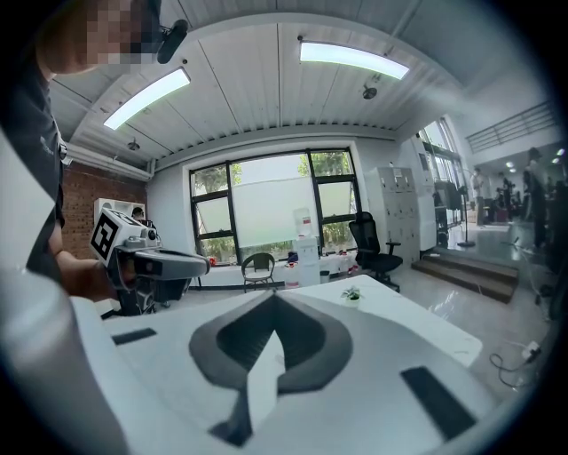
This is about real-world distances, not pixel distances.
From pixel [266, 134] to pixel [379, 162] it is 2.33 metres.
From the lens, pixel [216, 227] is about 2.67 metres away.
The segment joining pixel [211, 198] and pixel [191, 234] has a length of 0.85 metres.
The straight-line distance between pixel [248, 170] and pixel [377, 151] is 2.76 metres.
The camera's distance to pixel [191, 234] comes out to 2.47 metres.
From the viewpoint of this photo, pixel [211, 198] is 2.59 metres away.
